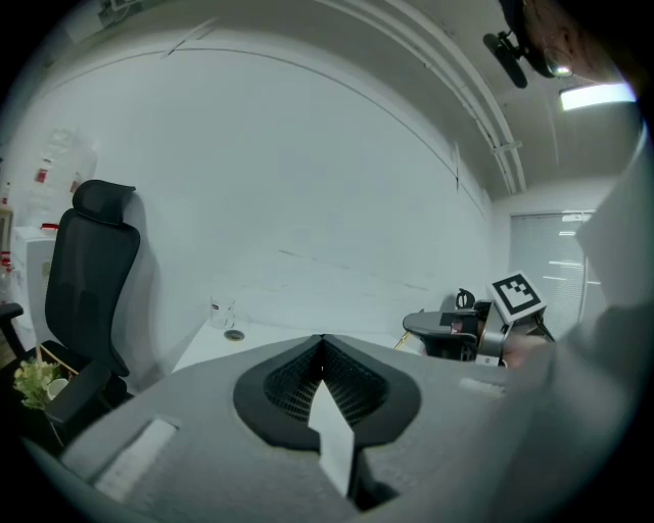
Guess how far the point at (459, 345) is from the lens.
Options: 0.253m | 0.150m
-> 0.150m
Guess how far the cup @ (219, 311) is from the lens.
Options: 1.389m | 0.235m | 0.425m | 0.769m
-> 0.425m
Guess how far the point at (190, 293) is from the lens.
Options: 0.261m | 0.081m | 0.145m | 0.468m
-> 0.468m
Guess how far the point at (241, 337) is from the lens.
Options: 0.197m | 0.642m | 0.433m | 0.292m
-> 0.433m
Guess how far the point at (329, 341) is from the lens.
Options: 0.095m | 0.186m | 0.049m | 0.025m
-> 0.095m
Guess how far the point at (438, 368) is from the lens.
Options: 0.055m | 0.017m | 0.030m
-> 0.055m
